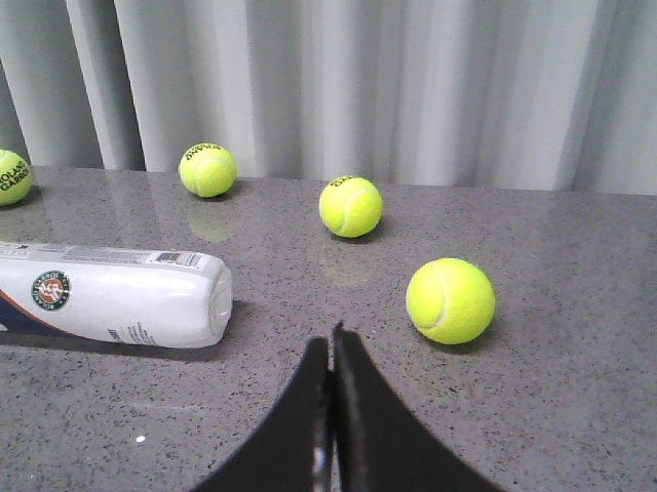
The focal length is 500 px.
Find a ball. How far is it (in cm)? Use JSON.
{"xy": [450, 294], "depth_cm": 36.6}
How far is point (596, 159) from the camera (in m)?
0.654
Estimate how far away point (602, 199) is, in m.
0.628
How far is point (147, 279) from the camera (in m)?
0.369
